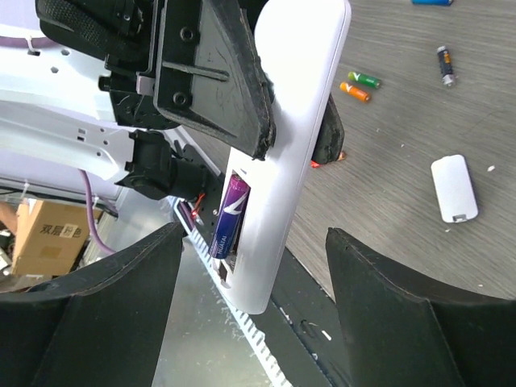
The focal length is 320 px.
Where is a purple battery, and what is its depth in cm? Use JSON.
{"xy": [237, 193], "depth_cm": 14.1}
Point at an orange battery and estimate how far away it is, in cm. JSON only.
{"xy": [347, 88], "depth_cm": 37.1}
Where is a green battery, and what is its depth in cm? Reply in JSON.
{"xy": [366, 80], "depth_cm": 35.5}
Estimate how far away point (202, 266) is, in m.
0.505
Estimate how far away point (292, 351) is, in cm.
35.5
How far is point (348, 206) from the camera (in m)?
0.348
